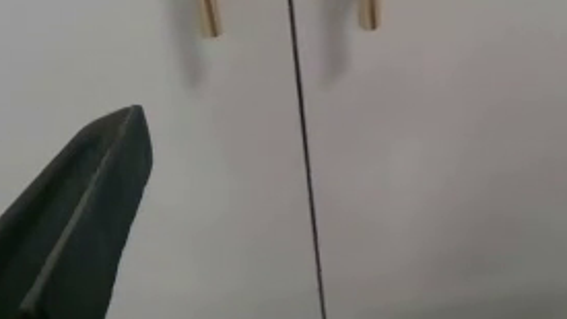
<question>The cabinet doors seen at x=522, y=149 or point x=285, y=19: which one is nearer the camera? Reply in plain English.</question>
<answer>Point x=285, y=19 is in front.</answer>
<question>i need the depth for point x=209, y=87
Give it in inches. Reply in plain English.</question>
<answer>It's roughly 15.5 in from the lens.</answer>
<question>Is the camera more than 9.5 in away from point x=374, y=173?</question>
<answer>yep</answer>
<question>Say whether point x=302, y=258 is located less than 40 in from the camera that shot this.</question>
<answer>yep</answer>
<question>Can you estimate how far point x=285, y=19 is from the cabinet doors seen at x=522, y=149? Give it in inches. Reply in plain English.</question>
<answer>Looks like 7.0 in.</answer>
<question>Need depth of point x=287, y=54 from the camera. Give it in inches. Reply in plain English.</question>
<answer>Around 14.9 in.</answer>
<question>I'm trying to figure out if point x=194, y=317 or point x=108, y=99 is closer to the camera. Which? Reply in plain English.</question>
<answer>Point x=108, y=99 is closest.</answer>
